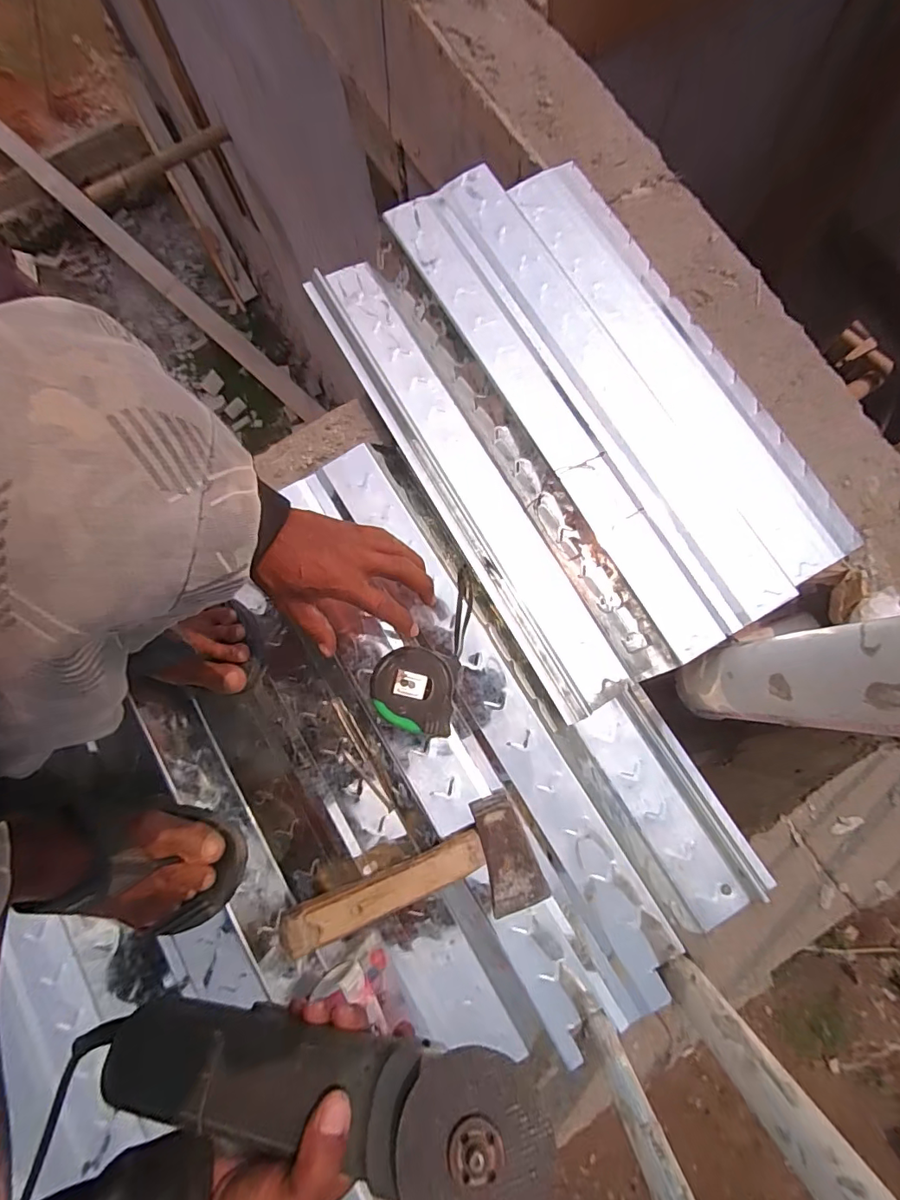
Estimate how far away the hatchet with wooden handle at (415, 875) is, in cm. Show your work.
Edges: (286, 950), (531, 843)
Real span ~ 23.8 cm
Apparent span = sqrt((531 - 286)**2 + (950 - 843)**2) = 267 px
Focal length ~ 490 px
Depth = focal length * real span / apparent span = 490 * 23.8 / 267 = 43.7 cm
